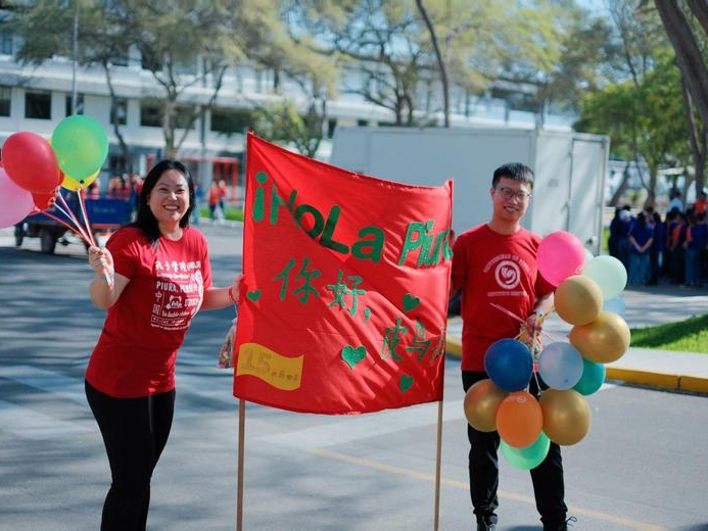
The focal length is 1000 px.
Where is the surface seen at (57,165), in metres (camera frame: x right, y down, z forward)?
(-1.38, -0.47, 4.64)

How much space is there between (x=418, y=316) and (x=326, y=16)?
41.9 metres

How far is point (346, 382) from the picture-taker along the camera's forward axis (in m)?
5.00

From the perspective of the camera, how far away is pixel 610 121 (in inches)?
1621

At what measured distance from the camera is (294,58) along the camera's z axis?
46574 millimetres

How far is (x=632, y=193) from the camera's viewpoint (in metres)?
77.5

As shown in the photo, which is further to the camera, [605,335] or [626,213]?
[626,213]

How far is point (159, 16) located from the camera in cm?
4437

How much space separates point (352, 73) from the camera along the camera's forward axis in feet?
198

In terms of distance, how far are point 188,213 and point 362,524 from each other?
2242 mm

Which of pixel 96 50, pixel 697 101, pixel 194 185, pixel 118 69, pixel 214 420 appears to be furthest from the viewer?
pixel 118 69

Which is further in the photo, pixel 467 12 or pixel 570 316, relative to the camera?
pixel 467 12

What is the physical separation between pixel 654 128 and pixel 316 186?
118 feet

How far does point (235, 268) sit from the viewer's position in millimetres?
22137

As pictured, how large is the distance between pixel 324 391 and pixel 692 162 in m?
40.6

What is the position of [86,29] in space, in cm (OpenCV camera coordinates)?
(-1197, -1057, 4444)

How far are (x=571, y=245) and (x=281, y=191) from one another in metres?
1.59

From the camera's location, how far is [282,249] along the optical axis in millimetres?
4876

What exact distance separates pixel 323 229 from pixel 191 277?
73cm

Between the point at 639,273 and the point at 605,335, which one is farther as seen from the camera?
the point at 639,273

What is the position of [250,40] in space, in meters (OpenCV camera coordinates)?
(-4.88, -10.65, 47.06)

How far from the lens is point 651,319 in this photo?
1608 centimetres

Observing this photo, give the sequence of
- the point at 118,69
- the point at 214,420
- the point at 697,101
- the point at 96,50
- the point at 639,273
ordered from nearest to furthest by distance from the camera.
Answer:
the point at 214,420, the point at 697,101, the point at 639,273, the point at 96,50, the point at 118,69
